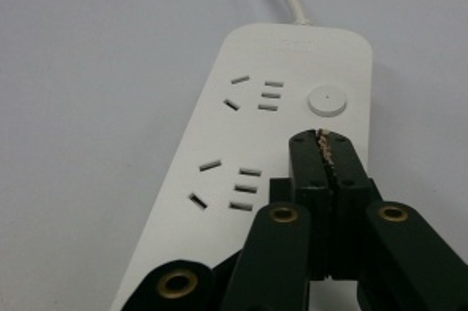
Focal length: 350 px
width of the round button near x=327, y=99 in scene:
1.5 centimetres
